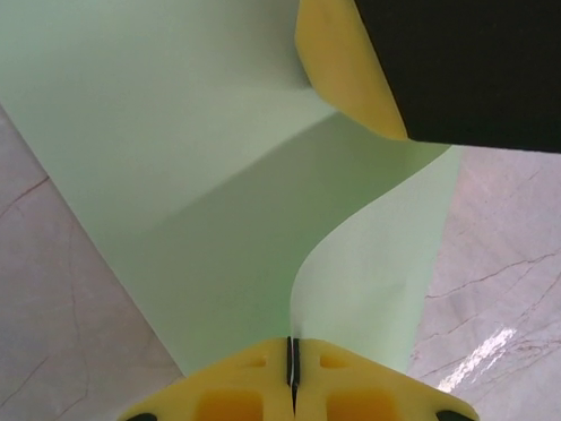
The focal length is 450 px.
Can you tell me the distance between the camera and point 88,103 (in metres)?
0.090

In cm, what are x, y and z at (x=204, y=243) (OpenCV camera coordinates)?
(-1.7, 0.8, 10.2)

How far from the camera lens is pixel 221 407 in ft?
0.238

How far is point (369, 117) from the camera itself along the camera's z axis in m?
0.078

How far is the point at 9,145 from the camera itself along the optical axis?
0.087 m

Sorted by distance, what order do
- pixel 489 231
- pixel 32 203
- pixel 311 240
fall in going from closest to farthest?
pixel 32 203 < pixel 311 240 < pixel 489 231

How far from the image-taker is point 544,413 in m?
0.153

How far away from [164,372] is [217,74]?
0.226 feet

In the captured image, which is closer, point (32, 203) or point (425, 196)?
point (32, 203)

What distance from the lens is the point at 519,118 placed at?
0.060m

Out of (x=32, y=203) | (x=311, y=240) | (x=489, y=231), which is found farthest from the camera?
(x=489, y=231)

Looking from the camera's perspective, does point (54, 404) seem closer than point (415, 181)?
Yes

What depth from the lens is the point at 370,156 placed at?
11.5cm

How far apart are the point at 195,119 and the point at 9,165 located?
0.038 metres

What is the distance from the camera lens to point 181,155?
9.8 centimetres

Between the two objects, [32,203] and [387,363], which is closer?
[32,203]

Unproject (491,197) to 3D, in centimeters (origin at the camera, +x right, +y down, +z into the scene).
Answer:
(6.4, -0.4, 13.3)

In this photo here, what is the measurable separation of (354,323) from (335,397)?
1.95 inches

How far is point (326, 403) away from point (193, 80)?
70mm

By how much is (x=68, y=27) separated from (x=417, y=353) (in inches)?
4.75

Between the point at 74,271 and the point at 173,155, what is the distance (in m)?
0.032

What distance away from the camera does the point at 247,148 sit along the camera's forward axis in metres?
0.103

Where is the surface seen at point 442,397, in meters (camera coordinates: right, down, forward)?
(0.024, 0.028, 0.067)
